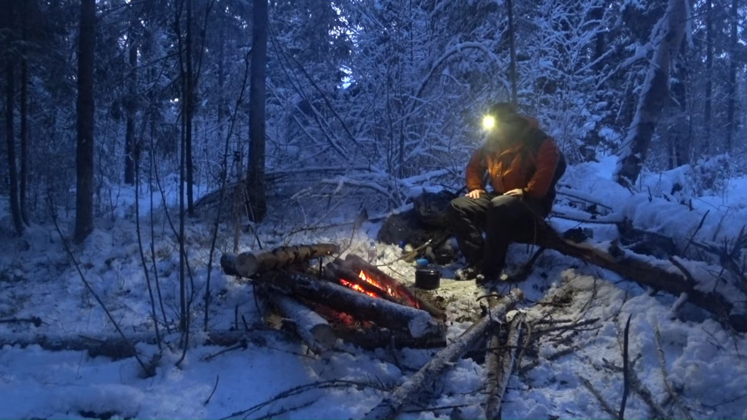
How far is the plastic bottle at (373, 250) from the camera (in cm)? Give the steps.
Edge pixels: (372, 241), (372, 262)
True span ≈ 23.7 cm
Span in pixels = 262 − 241 = 21 px
Focal length ≈ 550 px
Distance = focal length × true span / span in pixels = 550 × 23.7 / 21 = 620.7 cm
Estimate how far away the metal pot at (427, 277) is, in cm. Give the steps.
Edge pixels: (415, 278), (440, 278)
True span ≈ 22.9 cm
Span in pixels = 440 − 415 = 25 px
Distance = focal length × true span / span in pixels = 550 × 22.9 / 25 = 503.8 cm
